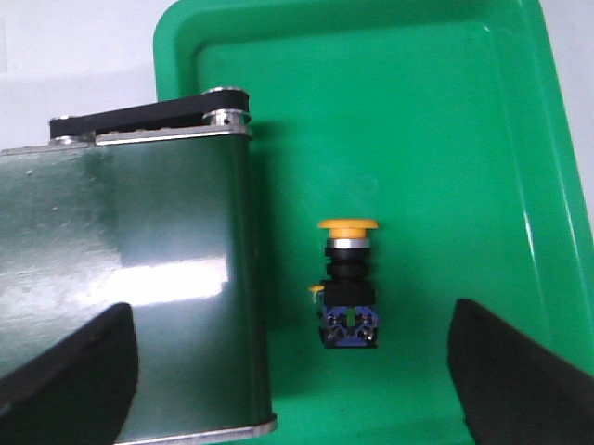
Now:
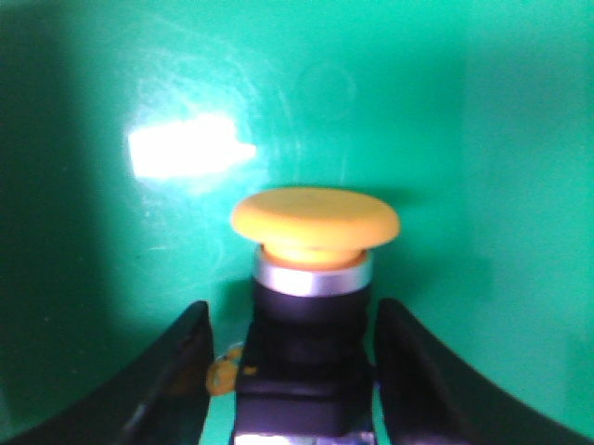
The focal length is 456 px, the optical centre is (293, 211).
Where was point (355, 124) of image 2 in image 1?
[378, 198]
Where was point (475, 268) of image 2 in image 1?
[432, 257]
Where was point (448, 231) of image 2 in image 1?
[419, 241]
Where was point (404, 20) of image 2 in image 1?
[394, 160]
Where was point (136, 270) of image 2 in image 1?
[289, 258]
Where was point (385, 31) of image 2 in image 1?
[388, 163]
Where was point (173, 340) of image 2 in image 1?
on the gripper
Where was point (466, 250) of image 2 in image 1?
[427, 249]
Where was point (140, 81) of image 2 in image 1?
[294, 180]
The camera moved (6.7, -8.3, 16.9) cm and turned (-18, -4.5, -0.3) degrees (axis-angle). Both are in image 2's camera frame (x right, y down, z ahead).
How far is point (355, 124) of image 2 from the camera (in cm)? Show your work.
Same point in image 1: (378, 198)
Lens distortion: small
With the camera's turn undone = (378, 198) rotated by (18, 4.5, 0.3) degrees = (423, 47)
Shift in y = 47 - 124 = -77 px
Pixels from centre = 47 - 211 = -164 px
Depth = (focal length × move down - pixels from centre × move ahead) / shift = (456 × (-8.3) - (-164) × 16.9) / (-77) = (-3784.8 - (-2771.6)) / (-77) = -1013.2 / (-77) = 13.2 cm
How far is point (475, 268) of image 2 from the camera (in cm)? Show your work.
Same point in image 1: (432, 257)
Lens distortion: small
With the camera's turn undone = (432, 257) rotated by (18, 4.5, 0.3) degrees = (476, 112)
Shift in y = 112 - 268 = -156 px
Pixels from centre = 112 - 211 = -99 px
Depth = (focal length × move down - pixels from centre × move ahead) / shift = (456 × (-8.3) - (-99) × 16.9) / (-156) = (-3784.8 - (-1673.1)) / (-156) = -2111.7 / (-156) = 13.5 cm
